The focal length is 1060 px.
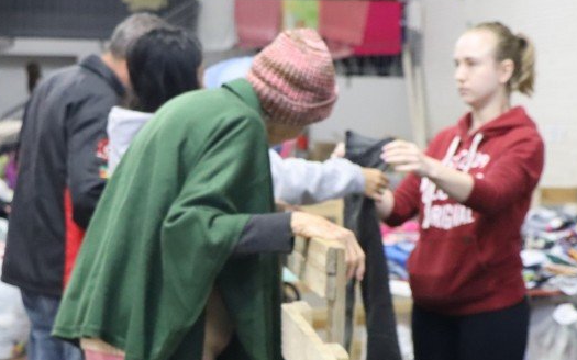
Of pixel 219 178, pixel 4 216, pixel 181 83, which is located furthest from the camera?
pixel 4 216

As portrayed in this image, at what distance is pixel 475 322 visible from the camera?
2.50 metres

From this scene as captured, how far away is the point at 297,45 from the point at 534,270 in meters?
2.13

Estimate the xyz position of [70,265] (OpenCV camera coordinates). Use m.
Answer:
(-0.53, 0.21, 2.59)

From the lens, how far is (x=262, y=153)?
1.71 metres

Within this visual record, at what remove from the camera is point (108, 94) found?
2.62m

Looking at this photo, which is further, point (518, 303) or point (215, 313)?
point (518, 303)

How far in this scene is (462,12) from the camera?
35.4 feet

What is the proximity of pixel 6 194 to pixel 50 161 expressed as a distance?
536 cm

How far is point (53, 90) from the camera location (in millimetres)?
2687

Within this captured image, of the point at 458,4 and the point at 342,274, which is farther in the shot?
the point at 458,4

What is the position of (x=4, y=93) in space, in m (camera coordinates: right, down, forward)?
(-3.61, -1.10, 13.58)

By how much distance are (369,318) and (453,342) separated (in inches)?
17.5

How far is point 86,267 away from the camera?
6.14 feet

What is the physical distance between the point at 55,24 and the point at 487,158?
1110 cm

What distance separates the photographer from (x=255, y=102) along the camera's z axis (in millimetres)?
1832

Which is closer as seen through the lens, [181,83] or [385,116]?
[181,83]

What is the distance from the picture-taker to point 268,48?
1.89m

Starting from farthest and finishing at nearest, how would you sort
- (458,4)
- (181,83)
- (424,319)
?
(458,4) > (424,319) > (181,83)

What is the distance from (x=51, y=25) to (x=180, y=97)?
11640 millimetres

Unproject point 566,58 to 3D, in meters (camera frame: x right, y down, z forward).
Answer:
(2.14, -0.94, 8.14)

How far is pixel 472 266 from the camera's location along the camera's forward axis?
97.6 inches

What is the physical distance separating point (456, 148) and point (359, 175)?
512 millimetres
